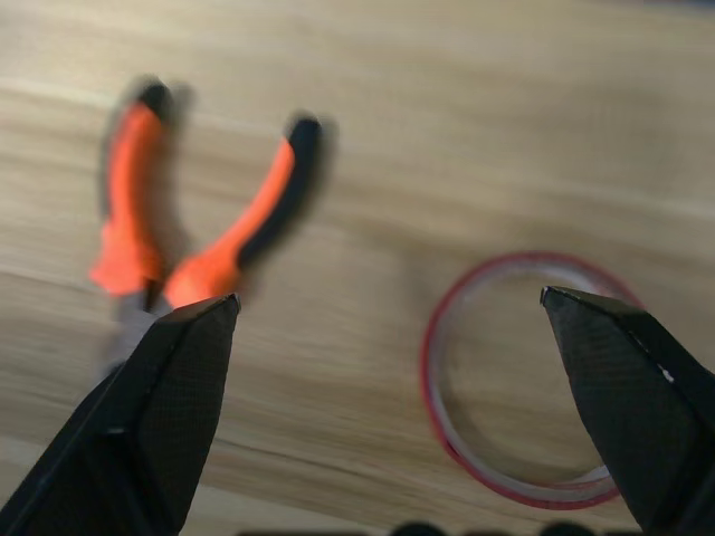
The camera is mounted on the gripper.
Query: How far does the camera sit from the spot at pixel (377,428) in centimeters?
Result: 16.1
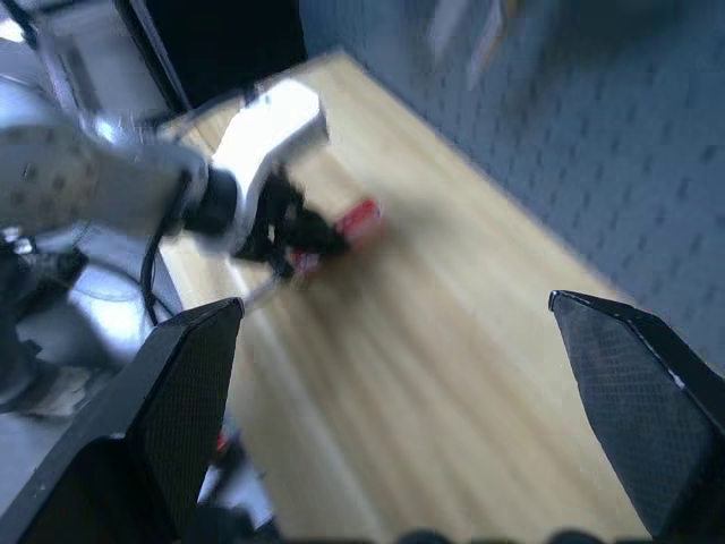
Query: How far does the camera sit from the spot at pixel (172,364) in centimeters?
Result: 7.0
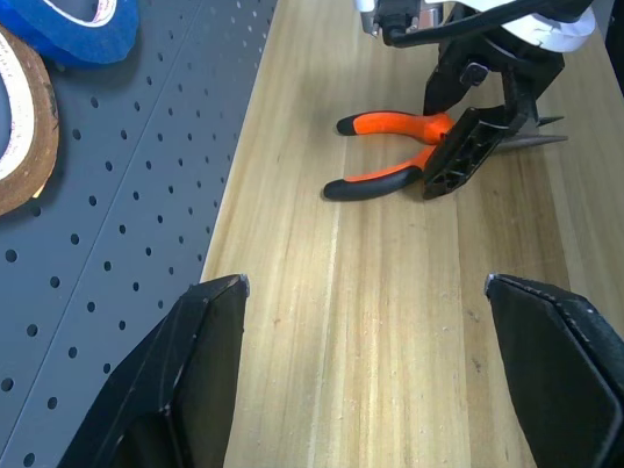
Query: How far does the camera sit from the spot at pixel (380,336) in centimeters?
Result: 26.2
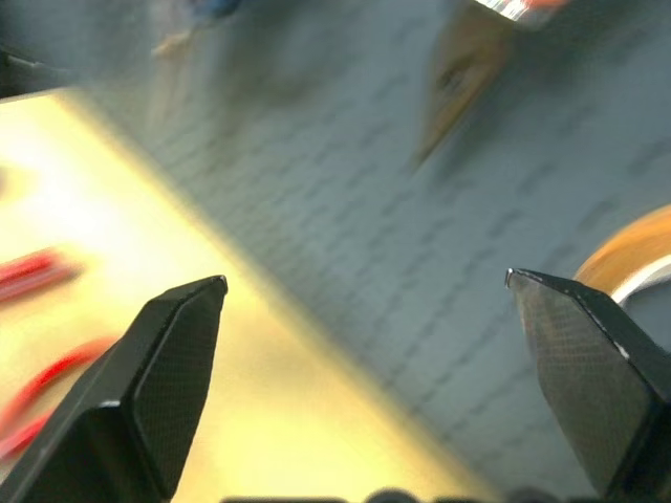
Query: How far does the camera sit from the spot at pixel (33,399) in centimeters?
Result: 25.4
